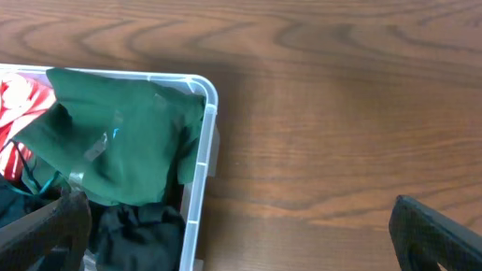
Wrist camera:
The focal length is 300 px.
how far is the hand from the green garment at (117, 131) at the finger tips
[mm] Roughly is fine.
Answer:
236
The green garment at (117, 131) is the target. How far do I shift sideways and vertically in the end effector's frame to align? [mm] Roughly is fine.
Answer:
122 to the left and 74 down
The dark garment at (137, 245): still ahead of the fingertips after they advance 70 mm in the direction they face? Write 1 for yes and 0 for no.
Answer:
1
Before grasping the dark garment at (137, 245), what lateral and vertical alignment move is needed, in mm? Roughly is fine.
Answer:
89 to the left and 146 down
